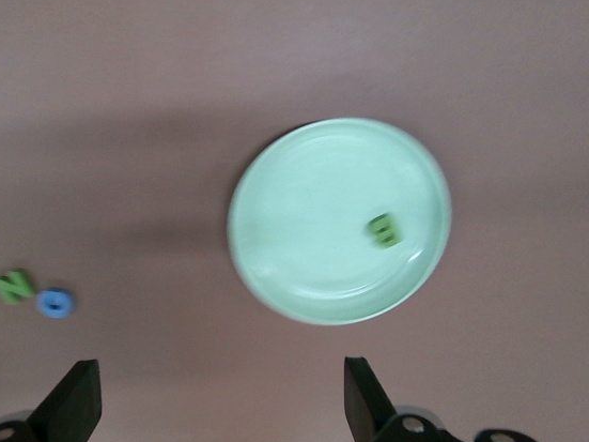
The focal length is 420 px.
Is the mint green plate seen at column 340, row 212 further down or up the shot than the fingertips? up
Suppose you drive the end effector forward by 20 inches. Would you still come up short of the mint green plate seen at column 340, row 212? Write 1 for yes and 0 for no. 0
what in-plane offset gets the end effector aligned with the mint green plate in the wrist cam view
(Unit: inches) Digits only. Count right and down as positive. (3.9, -1.4)
